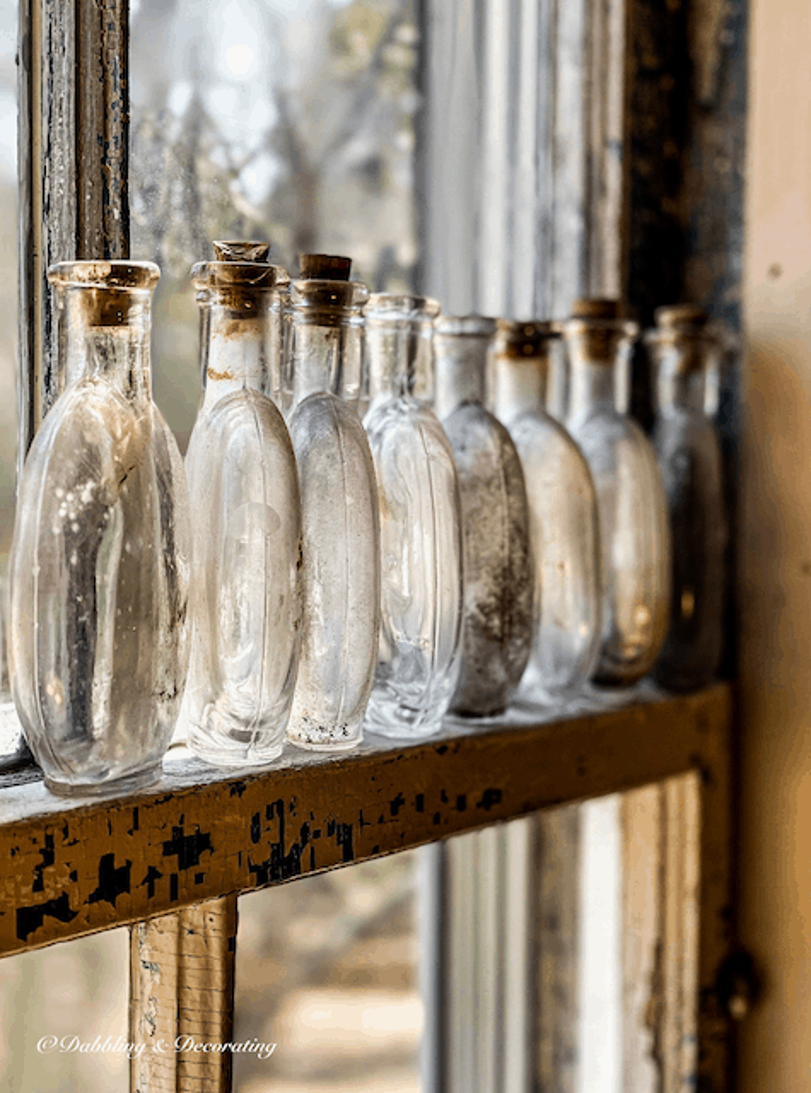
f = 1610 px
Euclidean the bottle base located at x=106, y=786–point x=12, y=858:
1.4 inches
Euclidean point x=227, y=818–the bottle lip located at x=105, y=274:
6.5 inches
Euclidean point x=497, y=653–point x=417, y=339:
4.4 inches
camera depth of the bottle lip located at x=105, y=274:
17.8 inches
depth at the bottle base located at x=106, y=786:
18.2 inches
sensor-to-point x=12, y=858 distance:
17.2 inches
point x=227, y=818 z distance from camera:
19.0 inches
